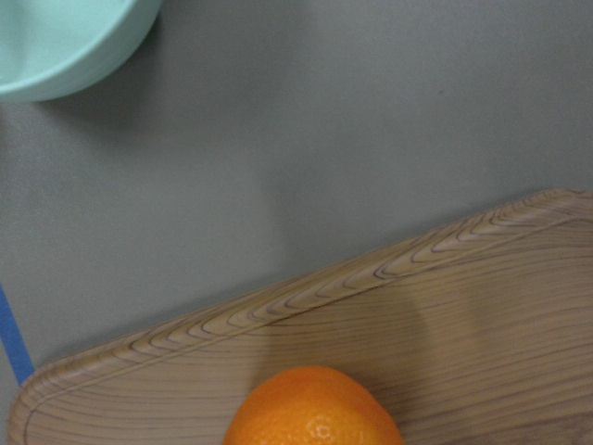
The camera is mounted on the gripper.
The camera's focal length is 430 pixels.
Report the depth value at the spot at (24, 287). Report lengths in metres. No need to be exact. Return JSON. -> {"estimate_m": 0.21}
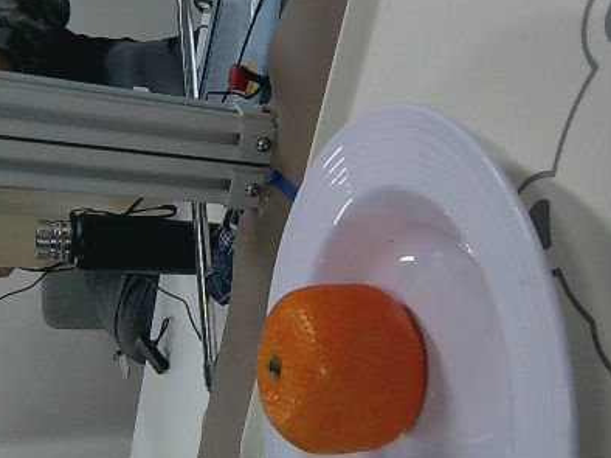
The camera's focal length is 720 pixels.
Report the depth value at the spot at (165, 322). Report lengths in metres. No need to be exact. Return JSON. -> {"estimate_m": 1.22}
